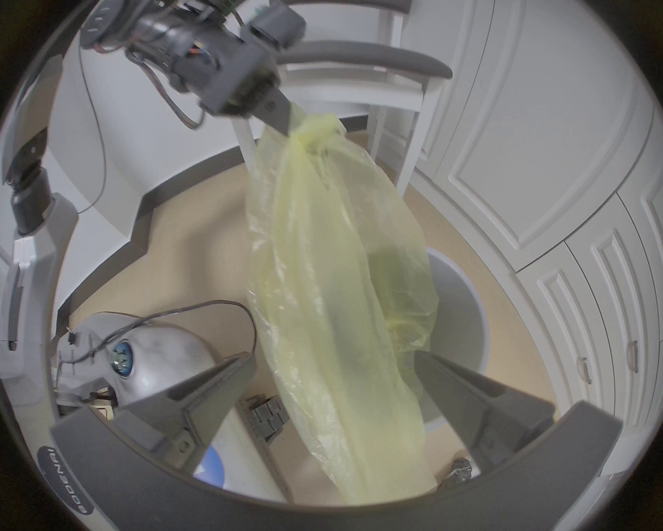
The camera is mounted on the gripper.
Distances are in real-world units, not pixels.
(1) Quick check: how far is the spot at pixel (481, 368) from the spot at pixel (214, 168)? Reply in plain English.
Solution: Straight line: 1040 millimeters.
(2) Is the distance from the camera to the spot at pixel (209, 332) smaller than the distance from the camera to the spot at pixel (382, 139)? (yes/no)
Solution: Yes.
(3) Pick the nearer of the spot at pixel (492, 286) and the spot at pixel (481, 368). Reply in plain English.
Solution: The spot at pixel (481, 368) is closer to the camera.
